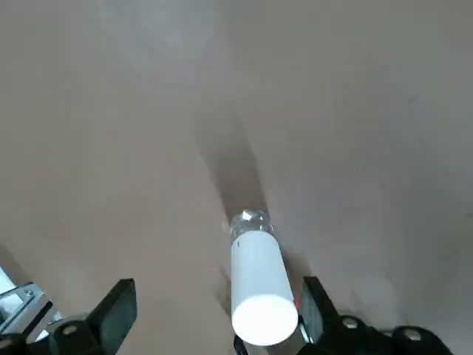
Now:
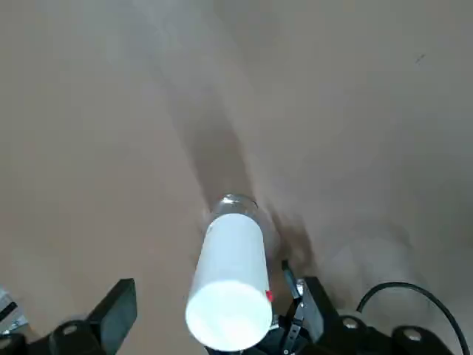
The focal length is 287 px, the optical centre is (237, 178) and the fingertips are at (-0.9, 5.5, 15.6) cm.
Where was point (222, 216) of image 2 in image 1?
[245, 232]
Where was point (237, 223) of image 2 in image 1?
[261, 240]
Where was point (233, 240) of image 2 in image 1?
[261, 257]
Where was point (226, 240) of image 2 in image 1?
[255, 257]
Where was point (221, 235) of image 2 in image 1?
[250, 252]
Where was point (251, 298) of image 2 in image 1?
[282, 306]
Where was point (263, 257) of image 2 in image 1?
[284, 269]
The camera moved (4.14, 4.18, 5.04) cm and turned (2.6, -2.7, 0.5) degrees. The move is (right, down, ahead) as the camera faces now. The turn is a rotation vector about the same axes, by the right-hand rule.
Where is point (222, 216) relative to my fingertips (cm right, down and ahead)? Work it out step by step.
Match in image 1: (245, 232)
Lens distortion: small
Without the rotation = (245, 232) rotated by (-2.6, 2.7, -0.5) degrees = (259, 246)
Parallax in x = 259 − 222 = 37 px
Pixels from centre = 259 − 237 = 22 px
Depth = (focal length × move right − pixels from centre × move ahead) / parallax = (287 × 4.14 − 22 × 5.04) / 37 = (1188.18 − 110.88) / 37 = 1077.3 / 37 = 29.1 cm
Right of the camera = (x − centre x) × depth / focal length = (222 − 237) × 29.1 / 287 = -1.5 cm
Down from the camera = (y − centre y) × depth / focal length = (216 − 178) × 29.1 / 287 = 3.9 cm
Offset = (right, down, depth) − fingertips = (-1.5, 3.9, 29.1) − (-0.9, 5.5, 15.6) = (-0.6, -1.6, 13.5) cm
Is that point where the fingertips would close? no
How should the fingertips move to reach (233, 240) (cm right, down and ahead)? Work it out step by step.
Match in image 1: (261, 257)
Lens distortion: small
Without the rotation = (261, 257) rotated by (-2.6, 2.7, -0.5) degrees = (276, 271)
Parallax in x = 276 − 233 = 43 px
Pixels from centre = 276 − 237 = 39 px
Depth = (focal length × move right − pixels from centre × move ahead) / parallax = (287 × 4.14 − 39 × 5.04) / 43 = (1188.18 − 196.56) / 43 = 991.62 / 43 = 23.1 cm
Right of the camera = (x − centre x) × depth / focal length = (233 − 237) × 23.1 / 287 = -0.3 cm
Down from the camera = (y − centre y) × depth / focal length = (240 − 178) × 23.1 / 287 = 5.0 cm
Offset = (right, down, depth) − fingertips = (-0.3, 5.0, 23.1) − (-0.9, 5.5, 15.6) = (0.6, -0.5, 7.5) cm
Is that point where the fingertips would close? no
